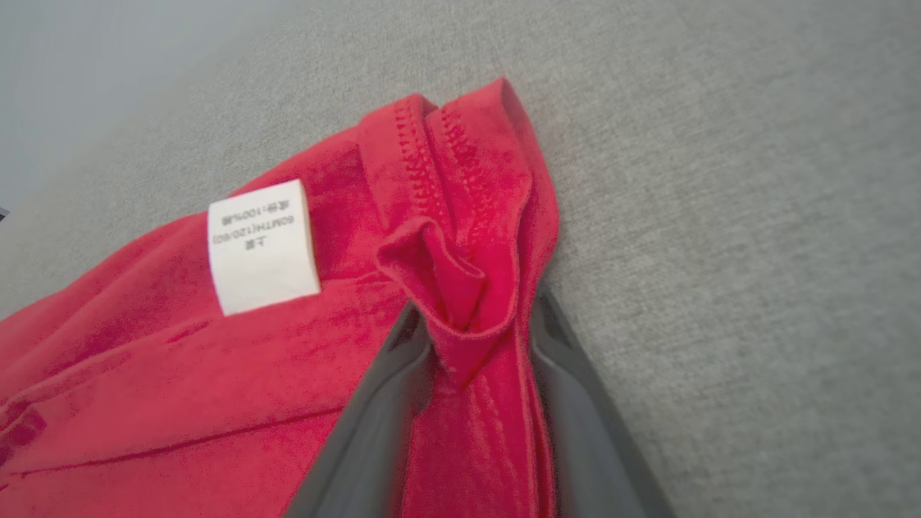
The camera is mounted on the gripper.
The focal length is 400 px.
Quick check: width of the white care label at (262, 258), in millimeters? Roughly 27mm.
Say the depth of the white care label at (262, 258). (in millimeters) I'd say 101mm.
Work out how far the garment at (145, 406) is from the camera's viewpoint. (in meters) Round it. About 0.10m.
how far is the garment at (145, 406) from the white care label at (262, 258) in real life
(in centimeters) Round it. roughly 5cm
